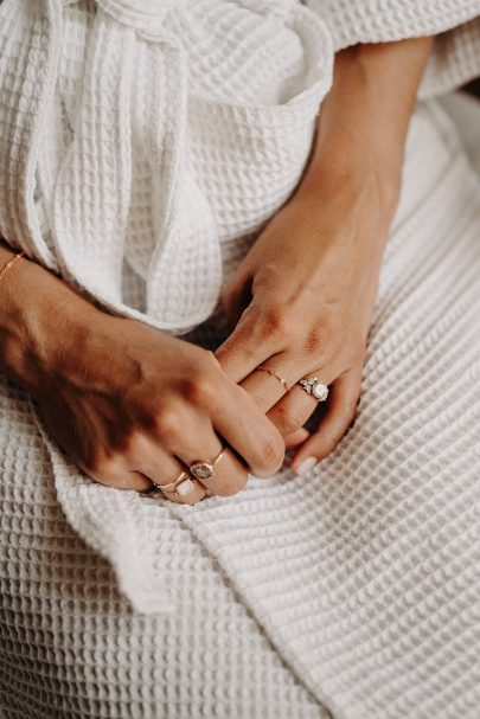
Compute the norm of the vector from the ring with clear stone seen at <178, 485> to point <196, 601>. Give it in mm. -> 56 mm
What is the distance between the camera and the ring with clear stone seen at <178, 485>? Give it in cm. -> 47.4 cm
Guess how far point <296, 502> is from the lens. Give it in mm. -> 505 mm
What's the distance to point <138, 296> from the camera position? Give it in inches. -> 21.6 in
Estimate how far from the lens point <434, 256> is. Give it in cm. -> 57.2 cm
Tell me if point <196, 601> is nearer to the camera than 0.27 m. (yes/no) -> no
